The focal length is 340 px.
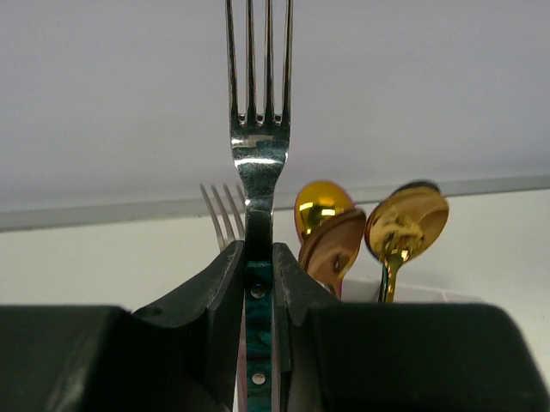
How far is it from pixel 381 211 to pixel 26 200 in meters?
0.38

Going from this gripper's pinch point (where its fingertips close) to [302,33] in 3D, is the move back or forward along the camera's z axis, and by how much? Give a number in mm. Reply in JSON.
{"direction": "forward", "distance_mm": 111}

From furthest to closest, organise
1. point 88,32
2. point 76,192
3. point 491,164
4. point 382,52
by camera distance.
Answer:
1. point 491,164
2. point 76,192
3. point 382,52
4. point 88,32

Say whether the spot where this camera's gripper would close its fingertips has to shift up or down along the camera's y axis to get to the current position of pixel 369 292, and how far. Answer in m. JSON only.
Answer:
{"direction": "down", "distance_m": 0.034}

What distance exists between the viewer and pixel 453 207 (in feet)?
1.35

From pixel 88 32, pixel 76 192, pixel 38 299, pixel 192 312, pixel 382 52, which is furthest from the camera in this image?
pixel 76 192

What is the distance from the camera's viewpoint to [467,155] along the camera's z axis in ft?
1.35

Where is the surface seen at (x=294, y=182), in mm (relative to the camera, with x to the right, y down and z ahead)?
(28, -35, 405)

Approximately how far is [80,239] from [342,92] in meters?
0.30

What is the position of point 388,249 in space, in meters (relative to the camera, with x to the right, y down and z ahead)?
(0.063, 0.020, 0.180)

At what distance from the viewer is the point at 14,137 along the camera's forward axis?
29.9cm

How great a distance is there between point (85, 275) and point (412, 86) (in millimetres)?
365

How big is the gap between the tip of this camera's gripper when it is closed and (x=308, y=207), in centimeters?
5.5

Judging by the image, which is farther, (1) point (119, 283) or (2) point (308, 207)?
(1) point (119, 283)

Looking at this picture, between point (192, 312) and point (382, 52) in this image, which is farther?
point (382, 52)

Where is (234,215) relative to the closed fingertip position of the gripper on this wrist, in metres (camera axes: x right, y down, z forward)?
(-0.036, -0.013, 0.232)

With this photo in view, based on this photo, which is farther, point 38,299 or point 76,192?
point 76,192

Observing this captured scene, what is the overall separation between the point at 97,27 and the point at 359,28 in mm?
196

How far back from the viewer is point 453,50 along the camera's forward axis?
29.1cm

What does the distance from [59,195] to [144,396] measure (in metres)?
0.39

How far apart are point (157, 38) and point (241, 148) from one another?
0.17m

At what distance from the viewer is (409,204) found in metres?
0.17

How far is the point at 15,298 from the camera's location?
0.31 meters

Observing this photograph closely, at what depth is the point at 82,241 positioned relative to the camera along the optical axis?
349mm

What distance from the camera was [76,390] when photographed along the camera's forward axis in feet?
0.10

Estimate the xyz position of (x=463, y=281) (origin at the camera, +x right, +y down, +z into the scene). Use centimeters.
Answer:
(20.1, 7.4, 34.8)

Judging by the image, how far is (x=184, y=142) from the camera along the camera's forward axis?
0.33 m
